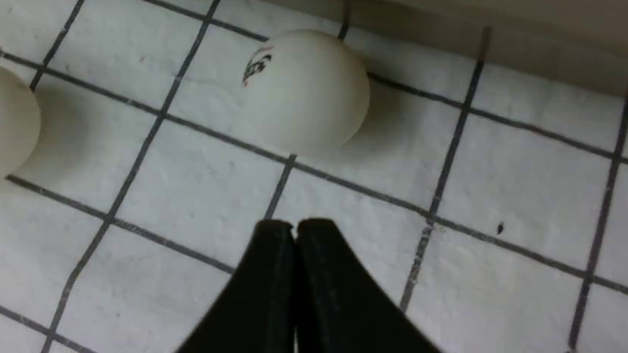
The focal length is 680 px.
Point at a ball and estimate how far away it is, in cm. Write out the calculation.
Location: (303, 79)
Opposite edges: (243, 92), (369, 92)
Apparent span = 369 - 243 = 126 px
True span ≈ 3.8 cm
Distance from the camera = focal length × true span / apparent span = 680 × 3.8 / 126 = 20.5 cm
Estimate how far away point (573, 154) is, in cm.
21.9
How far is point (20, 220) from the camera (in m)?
0.225
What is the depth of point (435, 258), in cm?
21.0
